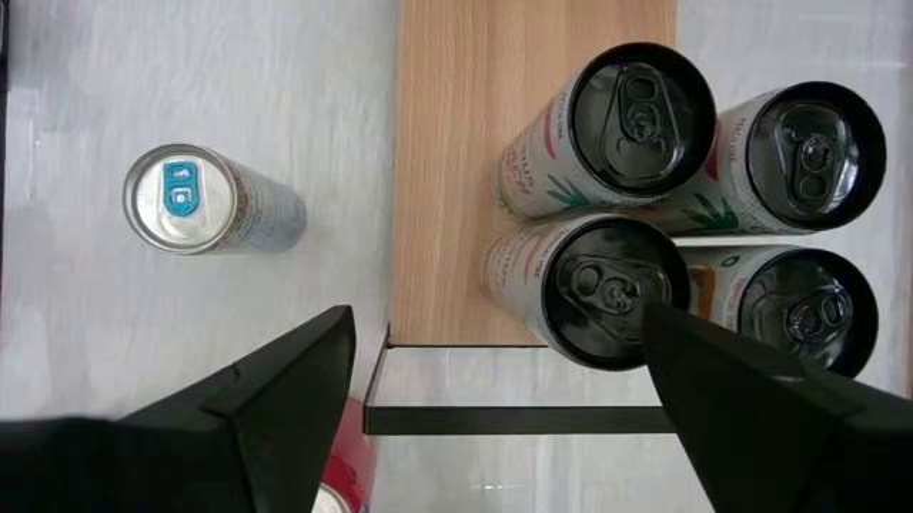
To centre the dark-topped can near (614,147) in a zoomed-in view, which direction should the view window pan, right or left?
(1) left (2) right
2
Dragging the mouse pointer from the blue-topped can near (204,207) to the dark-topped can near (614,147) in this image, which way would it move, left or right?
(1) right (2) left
1
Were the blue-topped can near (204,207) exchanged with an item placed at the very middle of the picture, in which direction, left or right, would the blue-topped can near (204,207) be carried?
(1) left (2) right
2
